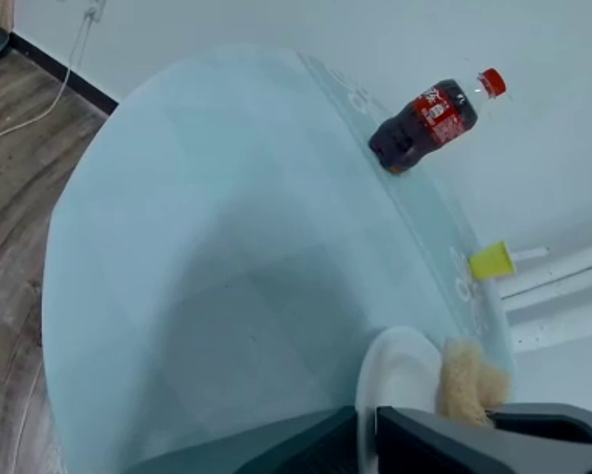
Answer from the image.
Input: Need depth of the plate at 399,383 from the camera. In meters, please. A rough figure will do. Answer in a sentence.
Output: The z-distance from the camera to the plate at 399,383 is 0.11 meters.
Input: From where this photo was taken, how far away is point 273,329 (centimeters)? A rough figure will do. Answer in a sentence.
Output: From where the picture was taken, point 273,329 is about 9 centimeters away.
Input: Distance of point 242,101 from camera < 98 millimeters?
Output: nope
